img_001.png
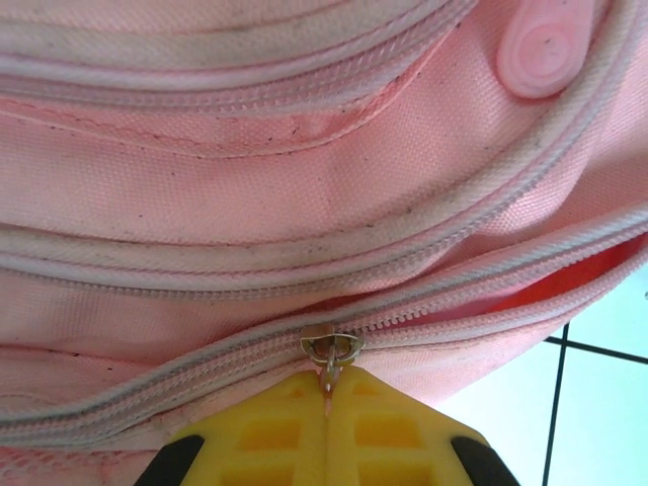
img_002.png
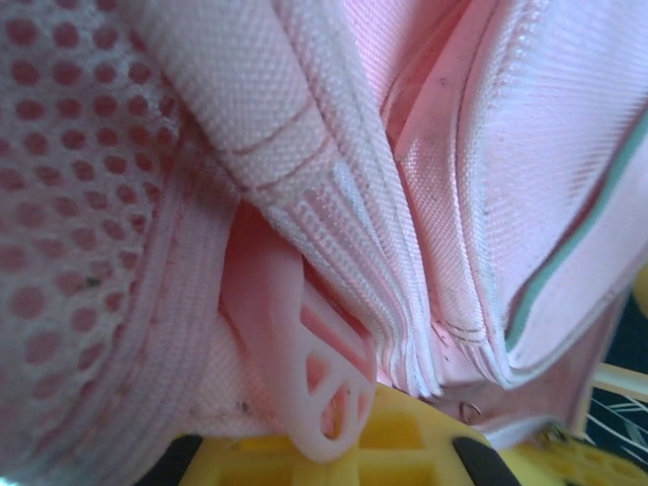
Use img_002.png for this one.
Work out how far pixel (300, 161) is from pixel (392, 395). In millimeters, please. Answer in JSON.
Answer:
{"value_mm": 48}
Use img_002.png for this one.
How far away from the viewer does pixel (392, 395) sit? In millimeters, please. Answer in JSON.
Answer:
{"value_mm": 77}
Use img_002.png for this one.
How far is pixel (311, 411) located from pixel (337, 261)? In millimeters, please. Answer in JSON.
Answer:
{"value_mm": 25}
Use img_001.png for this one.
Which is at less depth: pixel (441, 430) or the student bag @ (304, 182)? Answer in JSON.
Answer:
{"value": "pixel (441, 430)"}
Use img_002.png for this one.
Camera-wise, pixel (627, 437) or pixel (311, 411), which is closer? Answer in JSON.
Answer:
{"value": "pixel (311, 411)"}
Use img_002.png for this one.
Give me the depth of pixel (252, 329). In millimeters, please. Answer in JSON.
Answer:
{"value_mm": 65}
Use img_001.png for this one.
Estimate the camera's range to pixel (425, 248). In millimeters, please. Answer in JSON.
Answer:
{"value_mm": 97}
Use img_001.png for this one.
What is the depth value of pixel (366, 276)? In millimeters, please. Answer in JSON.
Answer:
{"value_mm": 98}
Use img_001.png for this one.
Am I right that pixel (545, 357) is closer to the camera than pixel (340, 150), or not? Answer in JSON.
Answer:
{"value": false}
